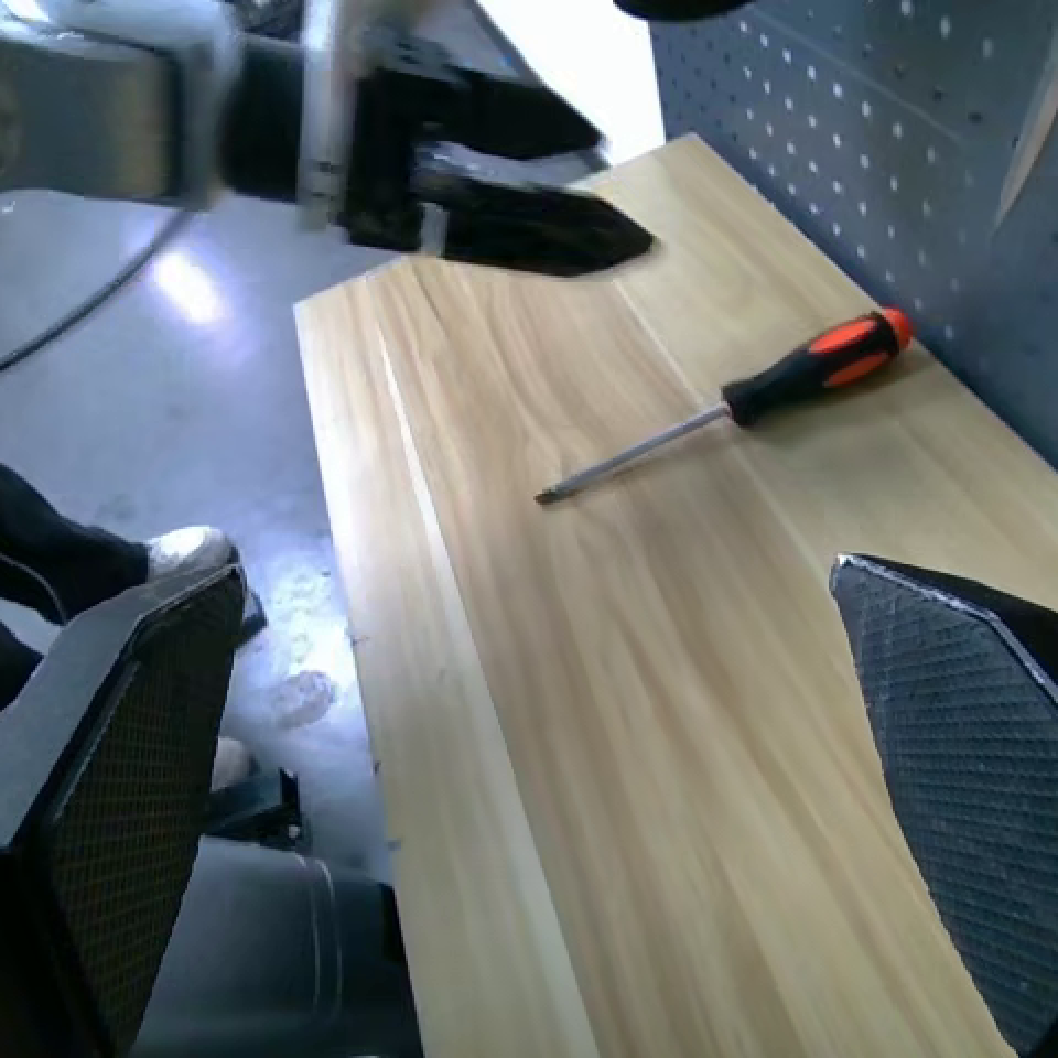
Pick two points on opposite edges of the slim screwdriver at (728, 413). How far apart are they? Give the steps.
Actual span ≈ 17.6 cm
Opposite edges: (547, 504), (908, 323)
Span in pixels = sqrt((908 - 547)^2 + (504 - 323)^2) = 404 px
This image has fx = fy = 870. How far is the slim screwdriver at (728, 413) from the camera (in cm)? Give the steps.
Depth = focal length * actual span / span in pixels = 870 * 17.6 / 404 = 37.9 cm
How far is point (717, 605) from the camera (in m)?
0.337
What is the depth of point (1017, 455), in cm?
33.4
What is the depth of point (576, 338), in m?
0.461
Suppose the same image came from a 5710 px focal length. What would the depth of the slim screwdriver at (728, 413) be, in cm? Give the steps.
Depth = focal length * actual span / span in pixels = 5710 * 17.6 / 404 = 248.8 cm
